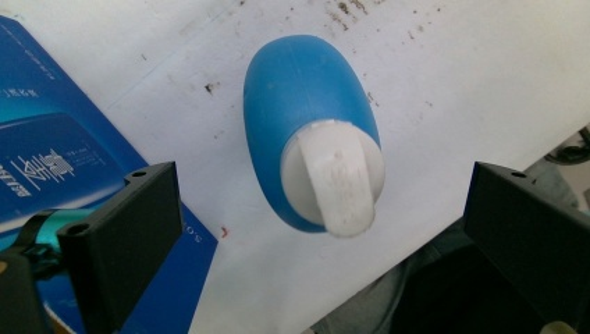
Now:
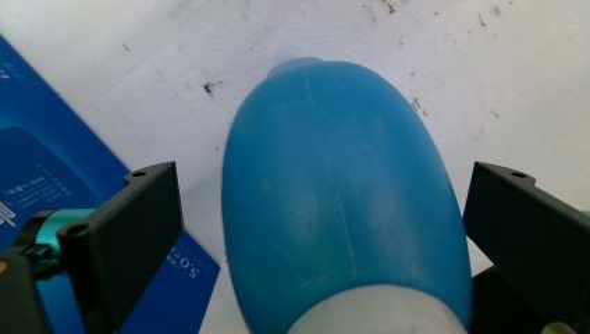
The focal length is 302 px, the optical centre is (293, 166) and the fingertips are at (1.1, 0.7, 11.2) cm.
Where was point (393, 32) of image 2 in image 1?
[347, 44]
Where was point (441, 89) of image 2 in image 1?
[387, 85]
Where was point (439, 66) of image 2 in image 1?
[383, 68]
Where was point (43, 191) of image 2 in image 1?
[88, 158]
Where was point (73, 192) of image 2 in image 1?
[106, 163]
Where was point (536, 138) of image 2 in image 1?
[461, 121]
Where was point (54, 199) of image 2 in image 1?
[95, 165]
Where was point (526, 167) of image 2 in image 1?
[457, 144]
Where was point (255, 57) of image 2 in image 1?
[245, 64]
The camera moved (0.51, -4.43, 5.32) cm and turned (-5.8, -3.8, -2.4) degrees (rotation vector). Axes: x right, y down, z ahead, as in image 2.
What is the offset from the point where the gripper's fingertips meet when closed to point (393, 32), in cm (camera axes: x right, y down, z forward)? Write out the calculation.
Match in image 1: (347, 44)
Lens distortion: small
With the camera's turn undone = (347, 44) rotated by (5.8, 3.8, 2.4) degrees = (377, 8)
Disparity in y = 8 - 32 = -24 px
Pixels from centre = 8 - 166 = -158 px
Depth = (focal length × move down - pixels from centre × move ahead) / disparity = (302 × (-4.43) - (-158) × 5.32) / (-24) = (-1337.86 - (-840.56)) / (-24) = -497.3 / (-24) = 20.7 cm
Right of the camera = (x - centre x) × depth / focal length = (393 - 293) × 20.7 / 302 = 6.9 cm
Down from the camera = (y - centre y) × depth / focal length = (32 - 166) × 20.7 / 302 = -9.2 cm
From the fingertips = (right, down, depth) - fingertips = (6.9, -9.2, 20.7) - (1.1, 0.7, 11.2) = (5.8, -9.9, 9.5) cm
Would closing now pinch that exact spot? no
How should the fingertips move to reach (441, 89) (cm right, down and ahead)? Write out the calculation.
Match in image 1: (387, 85)
Lens distortion: small
With the camera's turn undone = (387, 85) rotated by (5.8, 3.8, 2.4) degrees = (417, 54)
Disparity in y = 54 - 89 = -35 px
Pixels from centre = 54 - 166 = -112 px
Depth = (focal length × move down - pixels from centre × move ahead) / disparity = (302 × (-4.43) - (-112) × 5.32) / (-35) = (-1337.86 - (-595.84)) / (-35) = -742.02 / (-35) = 21.2 cm
Right of the camera = (x - centre x) × depth / focal length = (441 - 293) × 21.2 / 302 = 10.4 cm
Down from the camera = (y - centre y) × depth / focal length = (89 - 166) × 21.2 / 302 = -5.4 cm
From the fingertips = (right, down, depth) - fingertips = (10.4, -5.4, 21.2) - (1.1, 0.7, 11.2) = (9.3, -6.1, 10.0) cm
Would closing now pinch that exact spot? no
